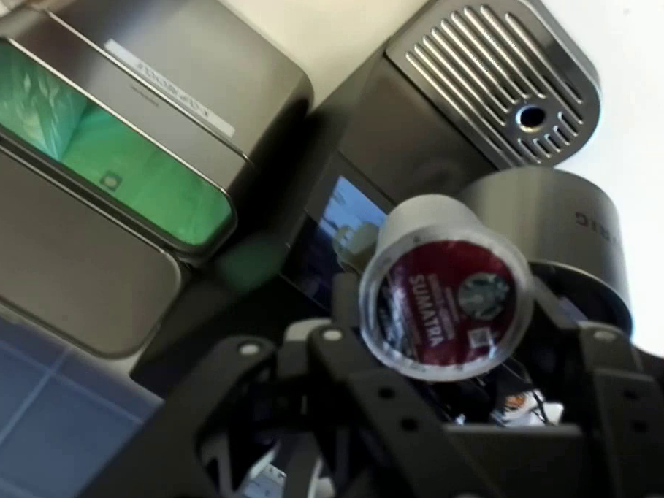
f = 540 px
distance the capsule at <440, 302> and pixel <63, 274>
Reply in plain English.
It comes to 402 mm.
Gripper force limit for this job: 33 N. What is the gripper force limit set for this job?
The gripper force limit is 33 N.
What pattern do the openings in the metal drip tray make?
The drip tray has rows of parallel slots, with a round hole near one end.
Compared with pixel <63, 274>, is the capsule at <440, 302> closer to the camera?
yes
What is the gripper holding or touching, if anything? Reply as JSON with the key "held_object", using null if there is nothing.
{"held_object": "coffee pod"}
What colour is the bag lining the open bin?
The bag lining the bin is green.
